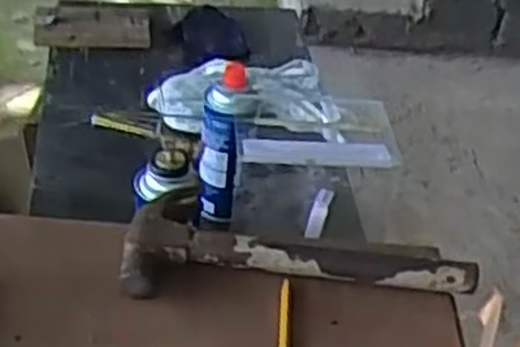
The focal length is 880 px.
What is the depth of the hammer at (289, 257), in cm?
75.5
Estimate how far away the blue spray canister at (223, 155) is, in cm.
105.2
